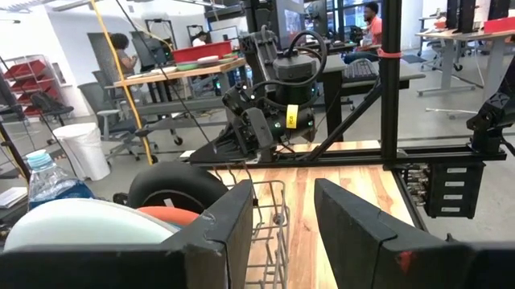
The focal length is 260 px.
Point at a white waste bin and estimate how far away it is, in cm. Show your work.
Location: (77, 136)
Endpoints: (73, 124), (100, 178)
Size in pixels = sqrt((100 - 73)^2 + (178 - 124)^2) = 60 px
Physical size: about 59.8 cm
Distance from the camera = focal length * physical size / size in pixels = 260 * 59.8 / 60 = 259.1 cm
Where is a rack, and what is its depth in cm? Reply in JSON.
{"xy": [29, 75], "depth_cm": 406.1}
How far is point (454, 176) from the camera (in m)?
0.75
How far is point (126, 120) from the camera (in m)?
2.94
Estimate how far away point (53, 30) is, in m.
4.06
